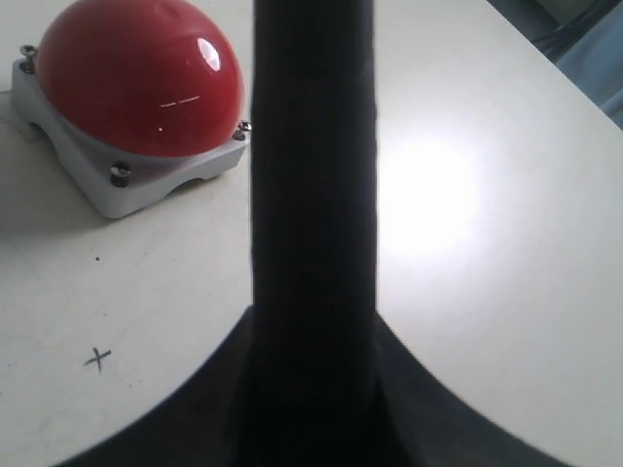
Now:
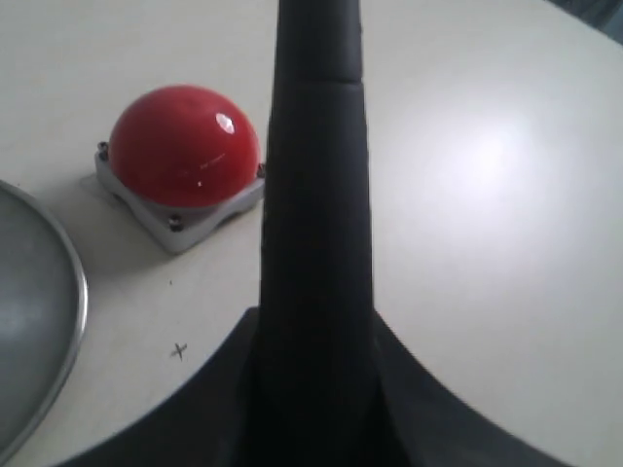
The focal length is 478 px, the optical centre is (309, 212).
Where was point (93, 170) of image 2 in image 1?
[8, 86]
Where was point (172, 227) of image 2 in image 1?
[115, 180]
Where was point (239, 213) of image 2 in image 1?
[202, 181]
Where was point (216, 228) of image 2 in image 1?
[169, 195]
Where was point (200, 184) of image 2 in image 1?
[161, 129]
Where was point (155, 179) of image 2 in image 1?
[100, 108]
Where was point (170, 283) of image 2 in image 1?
[98, 259]
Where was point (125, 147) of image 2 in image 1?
[61, 56]
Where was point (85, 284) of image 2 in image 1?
out of view
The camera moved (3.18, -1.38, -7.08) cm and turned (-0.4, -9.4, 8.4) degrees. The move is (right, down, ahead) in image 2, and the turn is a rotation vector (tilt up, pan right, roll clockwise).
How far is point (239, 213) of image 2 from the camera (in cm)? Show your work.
Same point in image 1: (202, 181)
Lens distortion: small
Corrected for the turn = (202, 181) rotated by (0.4, 9.4, -8.4) degrees = (278, 188)
Disparity in x = 278 - 239 = 39 px
Pixels from centre = 278 - 309 = -31 px
Depth = (focal length × move right - pixels from centre × move ahead) / disparity = (478 × 3.18 - (-31) × (-7.08)) / 39 = (1520.04 - 219.48) / 39 = 1300.56 / 39 = 33.3 cm
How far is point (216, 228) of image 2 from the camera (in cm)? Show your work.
Same point in image 1: (169, 195)
Lens distortion: small
Corrected for the turn = (169, 195) rotated by (0.4, 9.4, -8.4) degrees = (249, 207)
Disparity in x = 249 - 216 = 33 px
Pixels from centre = 249 - 309 = -60 px
Depth = (focal length × move right - pixels from centre × move ahead) / disparity = (478 × 3.18 - (-60) × (-7.08)) / 33 = (1520.04 - 424.8) / 33 = 1095.24 / 33 = 33.2 cm
